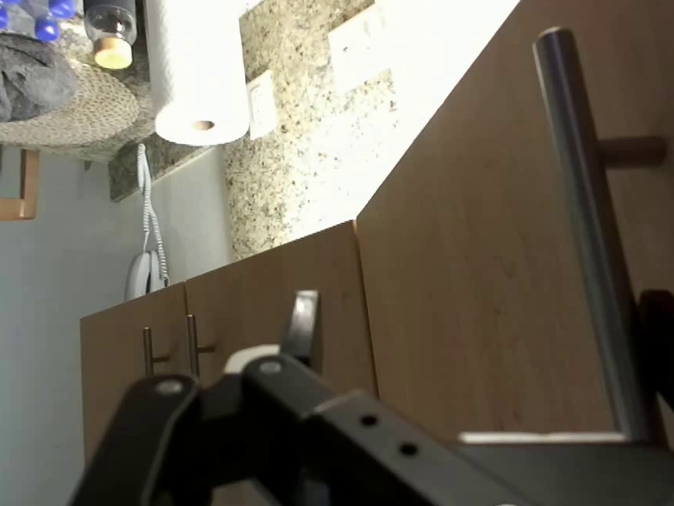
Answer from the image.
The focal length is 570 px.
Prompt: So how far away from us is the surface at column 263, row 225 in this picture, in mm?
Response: 1076

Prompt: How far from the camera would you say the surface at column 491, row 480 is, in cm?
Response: 7.5

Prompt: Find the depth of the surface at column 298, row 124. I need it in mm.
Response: 1027

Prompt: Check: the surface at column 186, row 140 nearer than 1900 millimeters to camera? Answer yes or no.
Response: Yes.

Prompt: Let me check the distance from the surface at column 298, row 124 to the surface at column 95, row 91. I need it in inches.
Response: 16.8

